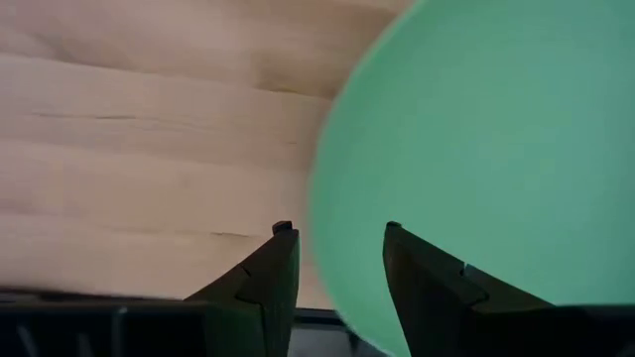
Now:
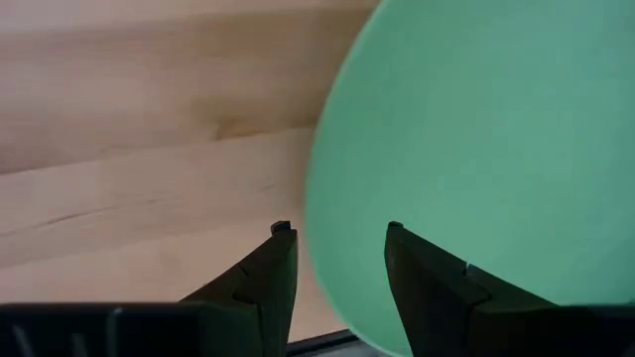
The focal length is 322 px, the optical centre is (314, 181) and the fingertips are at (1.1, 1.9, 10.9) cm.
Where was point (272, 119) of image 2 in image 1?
[307, 84]
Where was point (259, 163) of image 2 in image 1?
[287, 119]
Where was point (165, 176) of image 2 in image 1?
[207, 106]
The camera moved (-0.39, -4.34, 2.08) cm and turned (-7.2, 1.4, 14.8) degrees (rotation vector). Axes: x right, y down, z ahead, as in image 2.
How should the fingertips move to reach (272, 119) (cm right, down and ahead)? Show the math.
In image 1: (307, 84)
Lens distortion: small
Without the rotation = (307, 84) rotated by (7.2, -1.4, -14.8) degrees = (268, 45)
Parallax in y = 45 - 119 = -74 px
Pixels from centre = 45 - 181 = -136 px
Depth = (focal length * move down - pixels from centre * move ahead) / parallax = (322 * (-4.34) - (-136) * 2.08) / (-74) = (-1397.48 - (-282.88)) / (-74) = -1114.6 / (-74) = 15.1 cm
Right of the camera = (x - centre x) * depth / focal length = (272 - 314) * 15.1 / 322 = -2.0 cm
Down from the camera = (y - centre y) * depth / focal length = (119 - 181) * 15.1 / 322 = -2.9 cm
From the fingertips = (right, down, depth) - fingertips = (-2.0, -2.9, 15.1) - (1.1, 1.9, 10.9) = (-3.1, -4.8, 4.2) cm
If I closed now, would that point be between the fingertips? no
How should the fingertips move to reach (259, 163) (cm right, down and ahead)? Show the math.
In image 1: (287, 119)
Lens distortion: small
Without the rotation = (287, 119) rotated by (7.2, -1.4, -14.8) degrees = (257, 86)
Parallax in y = 86 - 163 = -77 px
Pixels from centre = 86 - 181 = -95 px
Depth = (focal length * move down - pixels from centre * move ahead) / parallax = (322 * (-4.34) - (-95) * 2.08) / (-77) = (-1397.48 - (-197.6)) / (-77) = -1199.88 / (-77) = 15.6 cm
Right of the camera = (x - centre x) * depth / focal length = (259 - 314) * 15.6 / 322 = -2.7 cm
Down from the camera = (y - centre y) * depth / focal length = (163 - 181) * 15.6 / 322 = -0.9 cm
From the fingertips = (right, down, depth) - fingertips = (-2.7, -0.9, 15.6) - (1.1, 1.9, 10.9) = (-3.8, -2.8, 4.7) cm
If I closed now, would that point be between the fingertips? no
